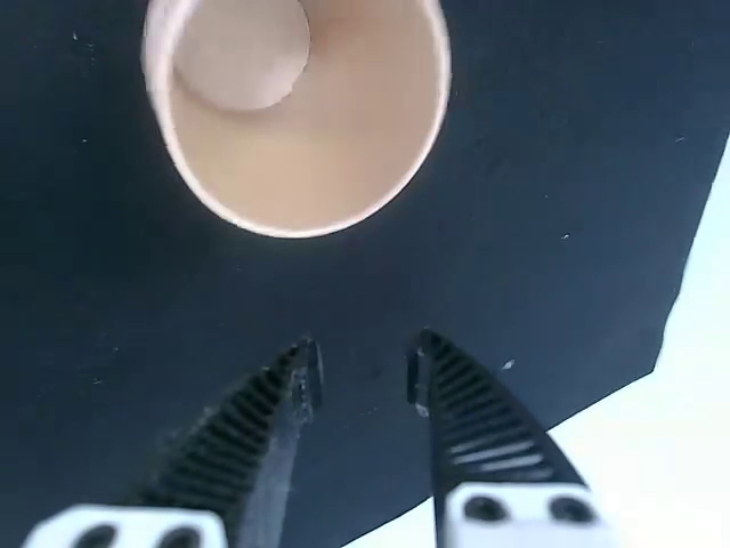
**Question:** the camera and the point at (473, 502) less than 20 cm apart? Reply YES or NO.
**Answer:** YES

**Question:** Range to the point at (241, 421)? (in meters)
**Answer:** Estimated at 0.098 m.

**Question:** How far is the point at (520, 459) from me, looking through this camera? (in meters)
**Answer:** Its depth is about 0.088 m.

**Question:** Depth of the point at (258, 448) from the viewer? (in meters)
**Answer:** The depth is 0.093 m.

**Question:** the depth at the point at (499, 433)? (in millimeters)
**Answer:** It's roughly 94 mm from the lens.

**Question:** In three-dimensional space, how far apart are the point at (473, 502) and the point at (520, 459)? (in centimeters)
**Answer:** Around 1.4 cm, point to point.

